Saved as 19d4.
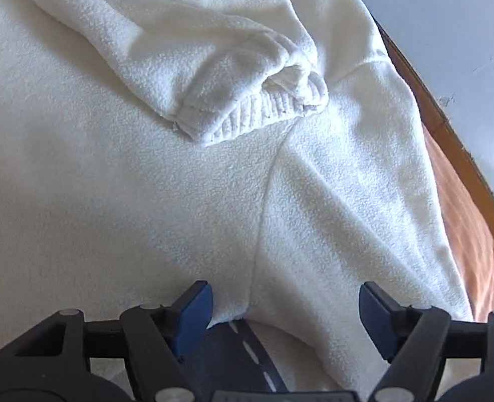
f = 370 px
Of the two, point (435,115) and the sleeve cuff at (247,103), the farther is point (435,115).
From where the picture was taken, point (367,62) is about two hundred fifty-three millimetres away.
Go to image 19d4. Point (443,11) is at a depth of one thousand one hundred three millimetres.
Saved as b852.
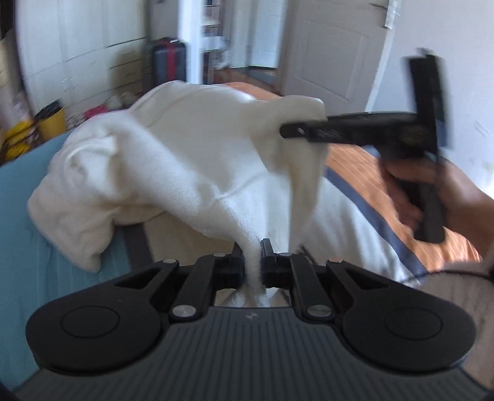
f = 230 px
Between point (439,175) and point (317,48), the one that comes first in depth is point (439,175).
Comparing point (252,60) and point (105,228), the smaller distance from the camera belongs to point (105,228).
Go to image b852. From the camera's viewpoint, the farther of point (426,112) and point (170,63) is point (170,63).
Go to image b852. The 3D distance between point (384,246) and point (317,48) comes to one thousand five hundred sixty-nine millimetres.
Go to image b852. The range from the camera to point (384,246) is two hundred ninety millimetres.
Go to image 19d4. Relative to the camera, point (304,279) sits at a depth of one hundred eighty-four millimetres.
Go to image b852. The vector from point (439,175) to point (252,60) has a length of two thousand eight hundred twenty-three millimetres.
